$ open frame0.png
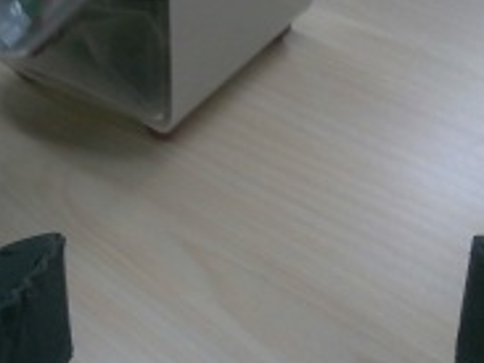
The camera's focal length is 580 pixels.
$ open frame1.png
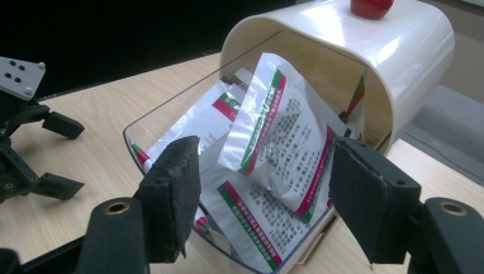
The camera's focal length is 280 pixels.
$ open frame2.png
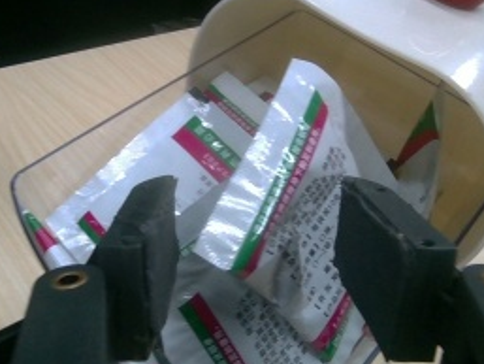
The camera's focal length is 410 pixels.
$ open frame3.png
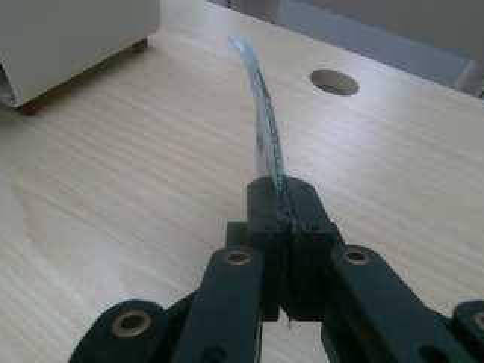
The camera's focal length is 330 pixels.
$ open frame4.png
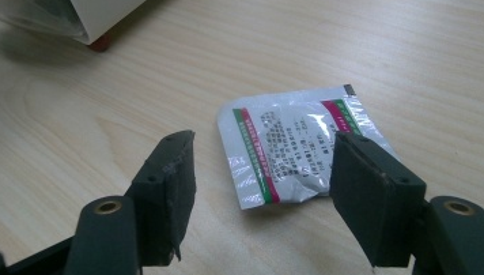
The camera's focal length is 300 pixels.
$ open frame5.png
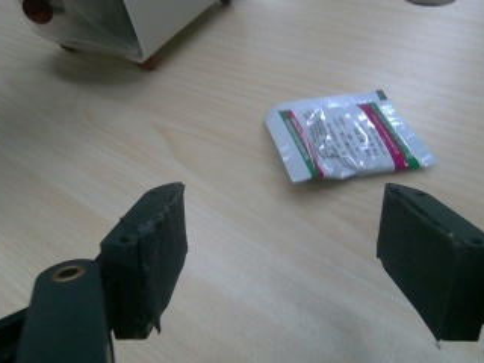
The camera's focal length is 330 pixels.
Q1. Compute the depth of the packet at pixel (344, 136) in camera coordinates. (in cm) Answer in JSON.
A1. {"answer_cm": 18.4}

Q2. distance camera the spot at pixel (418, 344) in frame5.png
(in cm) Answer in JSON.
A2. {"answer_cm": 12.7}

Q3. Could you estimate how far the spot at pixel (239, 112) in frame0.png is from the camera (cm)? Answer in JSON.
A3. {"answer_cm": 31.5}

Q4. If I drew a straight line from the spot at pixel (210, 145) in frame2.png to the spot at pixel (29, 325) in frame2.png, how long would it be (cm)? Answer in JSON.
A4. {"answer_cm": 11.8}

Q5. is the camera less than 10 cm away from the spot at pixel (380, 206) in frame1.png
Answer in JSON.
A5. {"answer": true}

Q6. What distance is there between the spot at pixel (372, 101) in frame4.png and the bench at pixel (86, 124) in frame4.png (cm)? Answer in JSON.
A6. {"answer_cm": 17.0}

